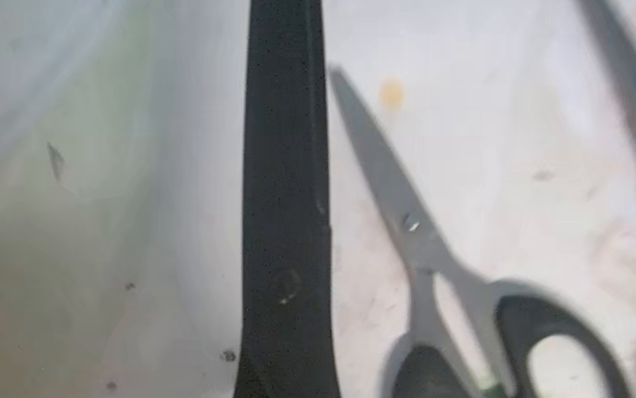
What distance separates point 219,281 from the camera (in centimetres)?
12.6

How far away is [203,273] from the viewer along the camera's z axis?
12.6 cm

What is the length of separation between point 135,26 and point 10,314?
0.07 m

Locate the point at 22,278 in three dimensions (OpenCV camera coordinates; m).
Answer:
(-0.071, 0.018, 0.123)

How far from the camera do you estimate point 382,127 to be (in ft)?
0.45

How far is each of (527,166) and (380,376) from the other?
0.193ft

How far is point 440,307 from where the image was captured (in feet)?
0.42

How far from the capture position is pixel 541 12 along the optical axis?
143 mm

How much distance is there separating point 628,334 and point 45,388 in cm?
14.2

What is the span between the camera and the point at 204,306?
125 mm

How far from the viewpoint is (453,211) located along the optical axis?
13.3cm

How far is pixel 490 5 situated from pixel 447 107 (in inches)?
0.95

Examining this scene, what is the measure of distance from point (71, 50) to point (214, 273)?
0.194 feet

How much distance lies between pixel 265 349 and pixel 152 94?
64mm

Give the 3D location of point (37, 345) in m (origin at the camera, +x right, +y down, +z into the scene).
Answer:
(-0.068, 0.033, 0.121)

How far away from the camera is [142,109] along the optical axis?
132 millimetres

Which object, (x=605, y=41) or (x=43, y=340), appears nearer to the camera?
(x=43, y=340)

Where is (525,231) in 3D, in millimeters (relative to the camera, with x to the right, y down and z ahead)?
(50, 9, 133)

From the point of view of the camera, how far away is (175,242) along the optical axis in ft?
0.42
